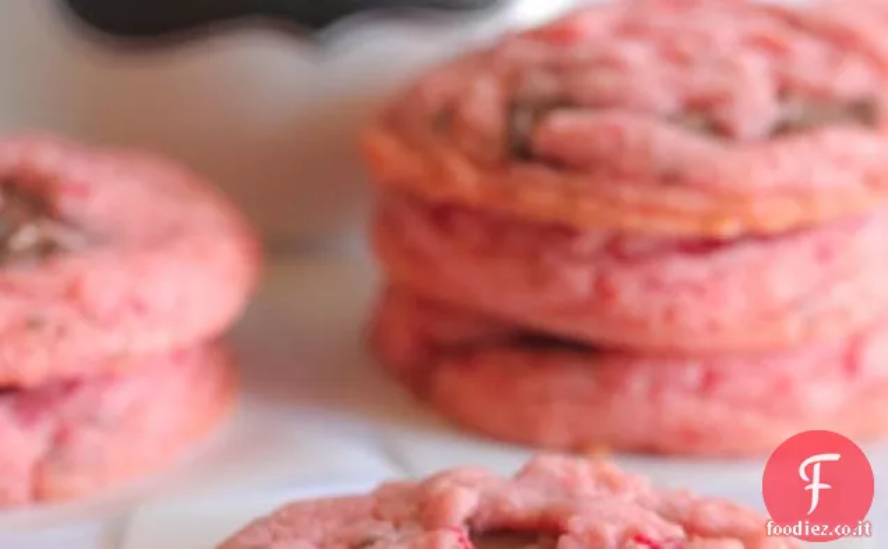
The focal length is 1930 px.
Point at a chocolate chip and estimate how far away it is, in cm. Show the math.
Pixel: (825, 115)
Edges: (777, 122), (878, 109)
Size in the image = √((878 − 777)² + (122 − 109)²) = 102 px
Real size ≈ 1.4 cm
Depth = focal length × real size ÷ size in the image = 1930 × 1.4 ÷ 102 = 26.5 cm
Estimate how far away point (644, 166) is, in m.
0.257
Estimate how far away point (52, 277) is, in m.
0.257
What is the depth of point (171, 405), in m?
0.270
